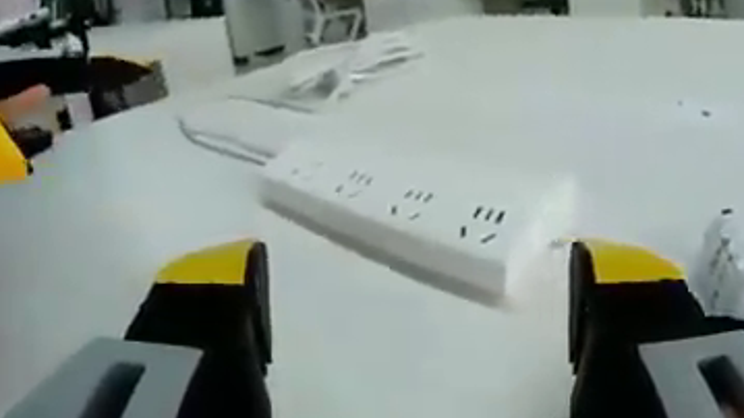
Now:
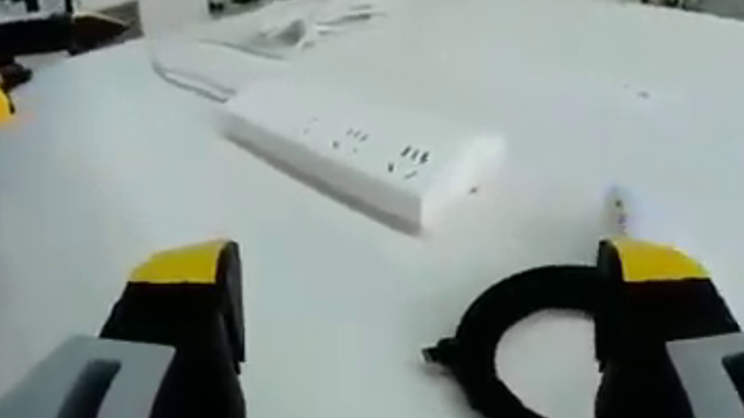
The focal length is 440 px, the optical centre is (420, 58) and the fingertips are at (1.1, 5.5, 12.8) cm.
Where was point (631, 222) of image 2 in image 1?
[737, 259]
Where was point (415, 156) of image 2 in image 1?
[489, 216]
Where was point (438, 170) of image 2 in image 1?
[517, 230]
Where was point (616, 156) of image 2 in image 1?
[693, 182]
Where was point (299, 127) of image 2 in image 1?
[348, 189]
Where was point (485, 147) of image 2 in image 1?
[557, 193]
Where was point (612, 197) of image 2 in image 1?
[715, 235]
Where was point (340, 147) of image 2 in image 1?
[400, 212]
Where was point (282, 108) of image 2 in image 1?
[326, 168]
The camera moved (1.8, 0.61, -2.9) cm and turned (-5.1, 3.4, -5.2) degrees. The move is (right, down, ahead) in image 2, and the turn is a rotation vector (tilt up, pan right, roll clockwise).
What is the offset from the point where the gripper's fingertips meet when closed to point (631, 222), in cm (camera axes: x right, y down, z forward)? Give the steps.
In image 1: (737, 259)
Lens distortion: too large to triangulate
Depth by eye ~ 17.2 cm
Right of the camera ~ 9.5 cm
Down from the camera ~ 7.4 cm
From the fingertips = (right, down, depth) - fingertips = (9.5, 7.4, 17.2) - (1.1, 5.5, 12.8) = (8.4, 1.9, 4.4) cm
Between the fingers? no
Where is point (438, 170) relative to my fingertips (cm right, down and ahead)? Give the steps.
In image 1: (517, 230)
Lens distortion: too large to triangulate
Depth by eye ~ 23.8 cm
Right of the camera = (x - centre x) * depth / focal length = (438 - 420) * 23.8 / 440 = 1.0 cm
Down from the camera = (y - centre y) * depth / focal length = (170 - 58) * 23.8 / 440 = 6.1 cm
From the fingertips = (right, down, depth) - fingertips = (1.0, 6.1, 23.8) - (1.1, 5.5, 12.8) = (-0.1, 0.6, 11.0) cm
Between the fingers? no
